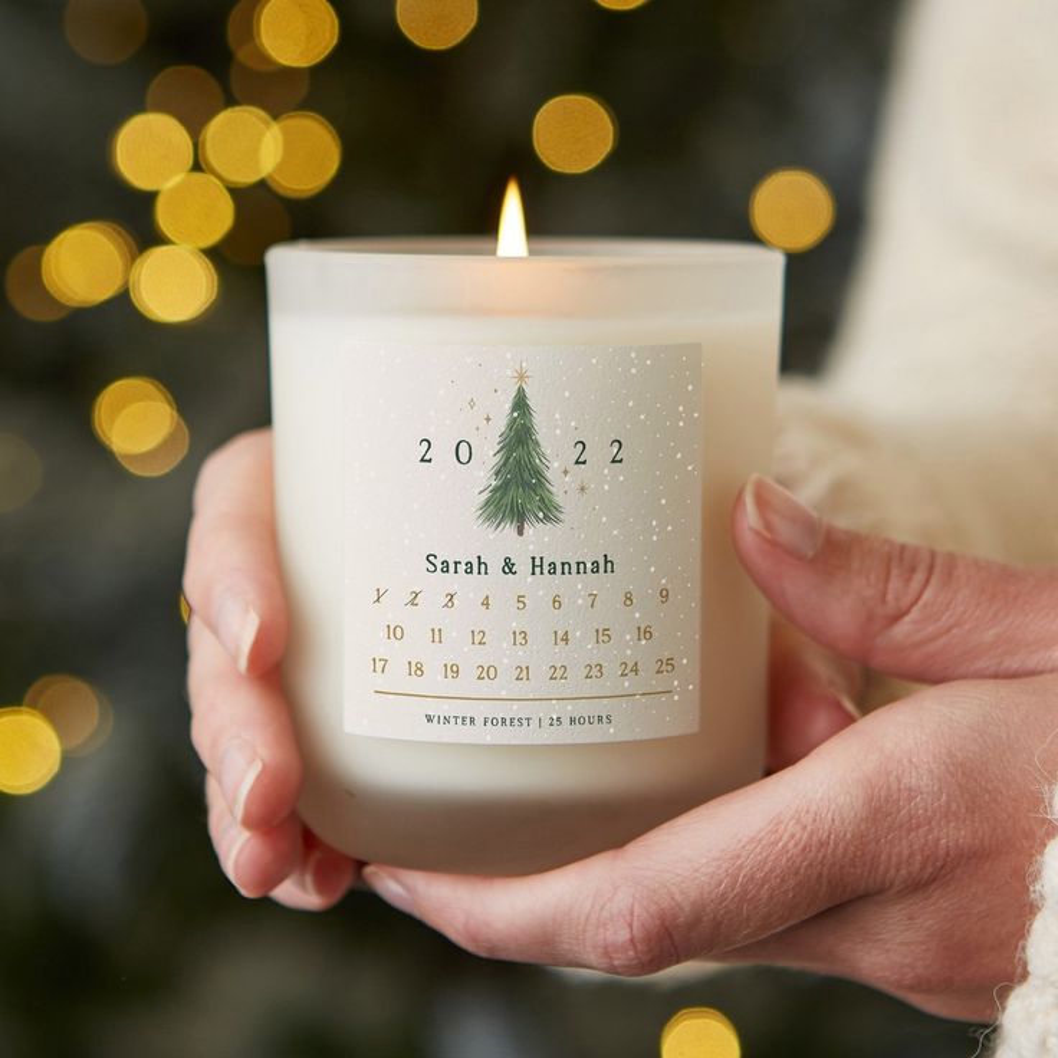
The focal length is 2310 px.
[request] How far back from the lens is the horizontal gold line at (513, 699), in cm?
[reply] 32.6 cm
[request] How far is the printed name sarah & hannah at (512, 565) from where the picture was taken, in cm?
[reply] 32.5 cm
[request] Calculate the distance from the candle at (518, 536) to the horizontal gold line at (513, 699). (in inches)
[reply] 0.9 in
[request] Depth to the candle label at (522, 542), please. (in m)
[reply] 0.325 m
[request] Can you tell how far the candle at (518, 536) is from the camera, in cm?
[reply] 32.4 cm
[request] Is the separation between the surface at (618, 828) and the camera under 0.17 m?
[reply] No
